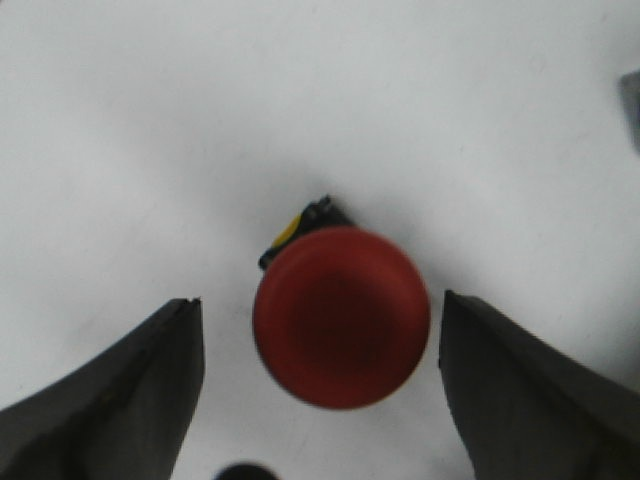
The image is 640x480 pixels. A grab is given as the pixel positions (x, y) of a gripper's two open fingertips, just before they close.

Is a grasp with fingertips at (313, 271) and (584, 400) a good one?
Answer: No

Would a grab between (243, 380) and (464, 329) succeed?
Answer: Yes

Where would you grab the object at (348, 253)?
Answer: [[225, 298], [452, 278]]

